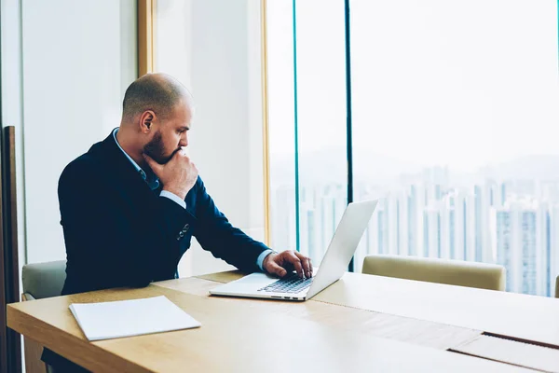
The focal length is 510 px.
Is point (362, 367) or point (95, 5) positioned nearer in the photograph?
point (362, 367)

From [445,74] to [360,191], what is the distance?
90 cm

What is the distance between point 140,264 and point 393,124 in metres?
2.06

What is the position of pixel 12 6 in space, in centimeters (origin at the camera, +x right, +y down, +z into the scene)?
(-132, -89, 251)

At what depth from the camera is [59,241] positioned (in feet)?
8.87

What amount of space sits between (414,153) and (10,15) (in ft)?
7.53

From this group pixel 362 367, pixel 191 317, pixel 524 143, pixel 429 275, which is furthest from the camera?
pixel 524 143

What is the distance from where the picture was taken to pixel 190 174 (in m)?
1.79

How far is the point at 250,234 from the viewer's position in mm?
3564

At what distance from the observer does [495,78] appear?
2.74 metres

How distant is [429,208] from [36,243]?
2.17 metres

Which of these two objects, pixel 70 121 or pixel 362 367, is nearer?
pixel 362 367

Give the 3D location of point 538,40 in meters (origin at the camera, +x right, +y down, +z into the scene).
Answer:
(1.32, -0.74, 2.58)

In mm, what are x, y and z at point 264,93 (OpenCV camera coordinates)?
(-111, -670, 3670)

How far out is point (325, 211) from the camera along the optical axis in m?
3.54

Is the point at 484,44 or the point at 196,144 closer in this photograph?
the point at 484,44

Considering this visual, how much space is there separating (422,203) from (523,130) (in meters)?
0.70

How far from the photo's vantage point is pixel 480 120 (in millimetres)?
2795

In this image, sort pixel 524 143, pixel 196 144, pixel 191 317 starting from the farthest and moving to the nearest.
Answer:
pixel 196 144 → pixel 524 143 → pixel 191 317

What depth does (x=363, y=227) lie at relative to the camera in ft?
5.58

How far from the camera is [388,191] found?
318 centimetres

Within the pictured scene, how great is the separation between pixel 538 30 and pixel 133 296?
2.35 metres

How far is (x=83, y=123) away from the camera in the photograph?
9.25ft
